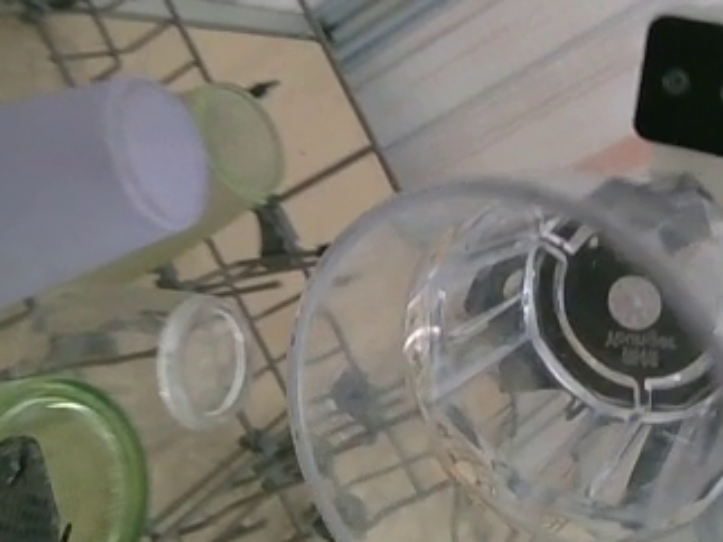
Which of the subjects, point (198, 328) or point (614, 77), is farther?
point (614, 77)

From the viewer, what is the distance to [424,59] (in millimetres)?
872

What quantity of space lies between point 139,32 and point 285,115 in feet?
0.488

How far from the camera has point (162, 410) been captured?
37.2cm

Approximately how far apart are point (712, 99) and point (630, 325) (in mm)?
94

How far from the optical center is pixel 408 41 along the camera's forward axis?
87.7cm

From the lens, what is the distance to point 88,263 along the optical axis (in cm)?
34.2

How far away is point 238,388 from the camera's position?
0.404 meters

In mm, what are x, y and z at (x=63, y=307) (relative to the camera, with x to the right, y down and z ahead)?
(-130, 15, 405)

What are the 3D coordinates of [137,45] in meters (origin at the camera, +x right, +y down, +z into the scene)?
(-0.142, -0.143, 0.560)

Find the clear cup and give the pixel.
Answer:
(533,422)

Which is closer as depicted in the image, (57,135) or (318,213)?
(57,135)

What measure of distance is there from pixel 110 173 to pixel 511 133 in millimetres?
592

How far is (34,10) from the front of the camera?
506mm

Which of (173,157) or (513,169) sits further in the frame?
(513,169)

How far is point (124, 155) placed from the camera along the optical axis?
1.018 feet

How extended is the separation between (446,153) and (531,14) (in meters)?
0.164

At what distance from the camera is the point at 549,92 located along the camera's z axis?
816mm
